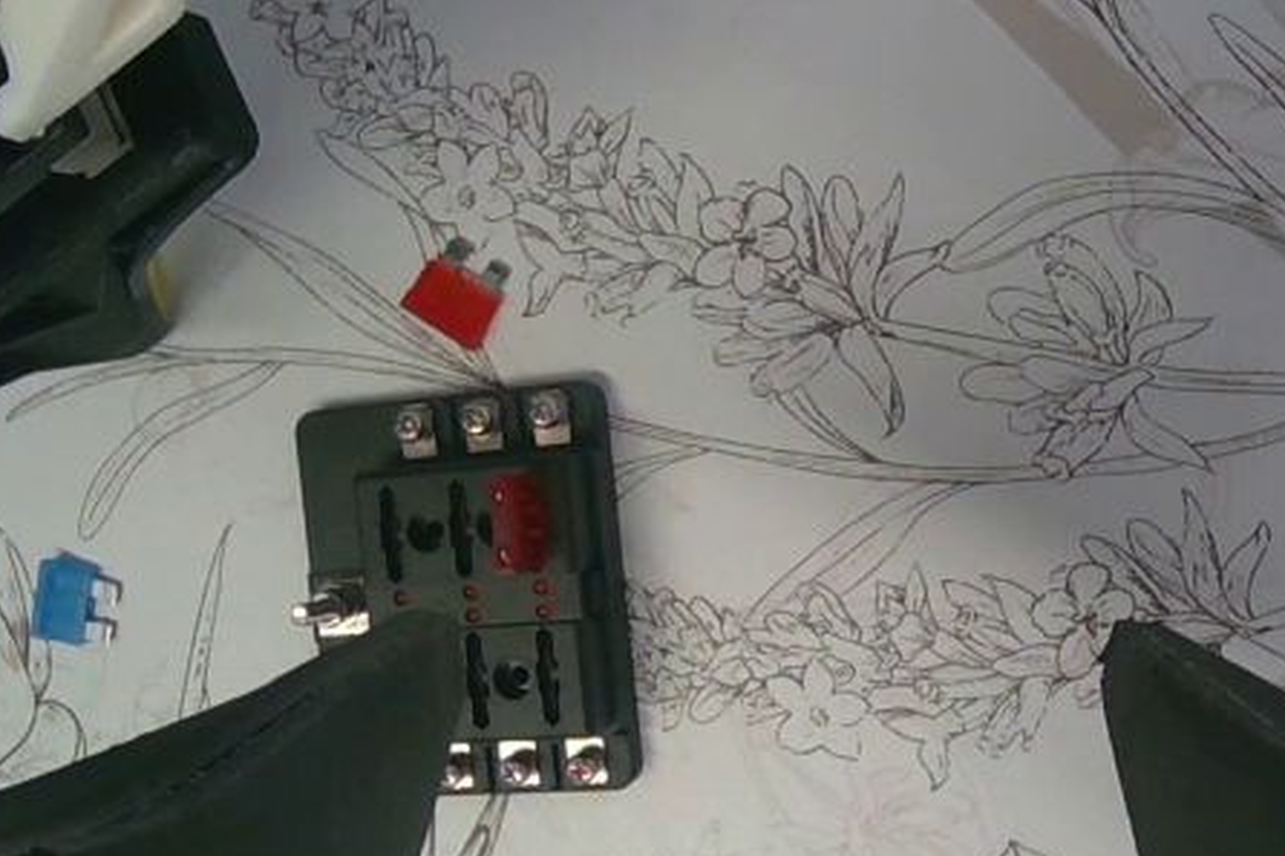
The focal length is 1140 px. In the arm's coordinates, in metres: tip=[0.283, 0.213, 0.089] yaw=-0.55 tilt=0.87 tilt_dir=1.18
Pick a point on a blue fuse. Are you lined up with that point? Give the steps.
Blue fuse: at (70, 586)
Where the gripper would land if it went straight down: (845, 589)
Error right in the image ≈ -0.182 m
Error up in the image ≈ -0.002 m
Image right, in the arm's axes = (cos(yaw), sin(yaw)) = (cos(-0.55), sin(-0.55)) = (0.853, -0.523)
Image up, in the arm's axes = (-sin(yaw), cos(yaw)) = (0.523, 0.853)
Move = error right × image right + error up × image up = -0.182 × (0.853, -0.523) + (-0.002) × (0.523, 0.853) = (-0.156, 0.093) m
Goal = tip + move = (0.283, 0.213) + (-0.156, 0.093) = (0.127, 0.306) m
Length of the move = √((-0.156)² + 0.093²) = 0.182 m
Lined up (within 0.02 m)? 0.182 ≥ 0.02, so no
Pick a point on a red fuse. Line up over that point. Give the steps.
Red fuse: at (453, 298)
Where the gripper would land if it went straight down: (845, 589)
Error right in the image ≈ -0.083 m
Error up in the image ≈ 0.061 m
Image right, in the arm's axes = (cos(yaw), sin(yaw)) = (cos(-0.55), sin(-0.55)) = (0.853, -0.523)
Image up, in the arm's axes = (-sin(yaw), cos(yaw)) = (0.523, 0.853)
Move = error right × image right + error up × image up = -0.083 × (0.853, -0.523) + 0.061 × (0.523, 0.853) = (-0.039, 0.095) m
Goal = tip + move = (0.283, 0.213) + (-0.039, 0.095) = (0.244, 0.308) m
Length of the move = √((-0.039)² + 0.095²) = 0.103 m
Lined up to begin with (within 0.02 m)? 0.103 ≥ 0.02, so no
